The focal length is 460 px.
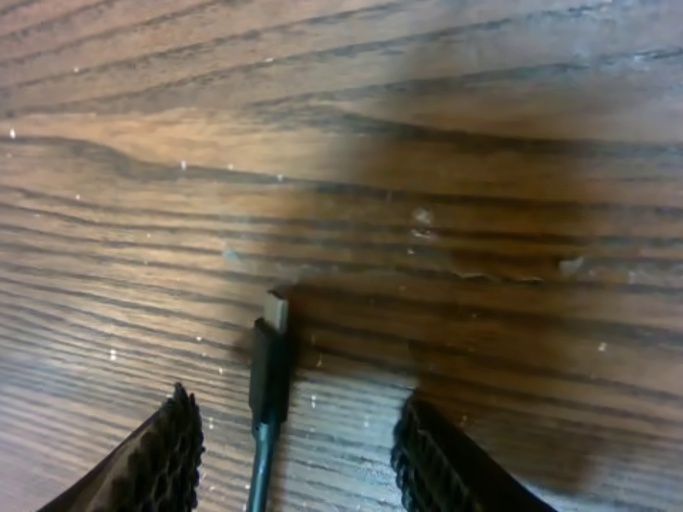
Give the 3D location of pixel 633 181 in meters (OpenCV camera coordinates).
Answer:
(0.047, -0.012, 0.077)

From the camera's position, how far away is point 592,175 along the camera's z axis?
3.09 inches

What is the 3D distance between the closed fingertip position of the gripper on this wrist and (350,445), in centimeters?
1.6

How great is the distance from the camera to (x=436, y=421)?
0.084m

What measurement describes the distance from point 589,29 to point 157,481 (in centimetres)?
9.6

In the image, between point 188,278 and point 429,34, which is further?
point 188,278

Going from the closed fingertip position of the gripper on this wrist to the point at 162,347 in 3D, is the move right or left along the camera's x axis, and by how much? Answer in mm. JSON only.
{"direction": "left", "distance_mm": 40}

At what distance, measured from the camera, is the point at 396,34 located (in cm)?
8.3

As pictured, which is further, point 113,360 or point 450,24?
point 113,360

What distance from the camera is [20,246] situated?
0.412ft

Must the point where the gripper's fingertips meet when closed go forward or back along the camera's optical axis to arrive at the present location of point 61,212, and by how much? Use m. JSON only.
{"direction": "forward", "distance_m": 0.023}

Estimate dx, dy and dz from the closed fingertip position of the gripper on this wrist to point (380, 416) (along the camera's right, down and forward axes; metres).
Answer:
(0.015, 0.000, 0.006)

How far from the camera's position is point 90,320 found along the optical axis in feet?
0.404

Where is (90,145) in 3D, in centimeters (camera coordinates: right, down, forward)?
(-6.2, -2.7, 11.0)

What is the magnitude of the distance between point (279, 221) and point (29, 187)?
0.076 meters

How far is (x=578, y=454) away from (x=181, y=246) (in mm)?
94

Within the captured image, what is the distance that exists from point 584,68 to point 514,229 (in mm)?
28

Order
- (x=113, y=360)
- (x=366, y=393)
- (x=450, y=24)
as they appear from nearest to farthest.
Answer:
(x=450, y=24) → (x=366, y=393) → (x=113, y=360)

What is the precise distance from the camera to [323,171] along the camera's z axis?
93 millimetres

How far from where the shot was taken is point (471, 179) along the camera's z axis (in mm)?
84

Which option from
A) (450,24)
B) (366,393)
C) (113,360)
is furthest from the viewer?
(113,360)

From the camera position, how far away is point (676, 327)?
80 millimetres

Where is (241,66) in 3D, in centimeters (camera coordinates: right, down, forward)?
(-2.1, -3.9, 9.3)

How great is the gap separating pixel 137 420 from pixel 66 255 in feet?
0.164

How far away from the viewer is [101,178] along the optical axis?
111mm

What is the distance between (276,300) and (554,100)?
0.065 meters
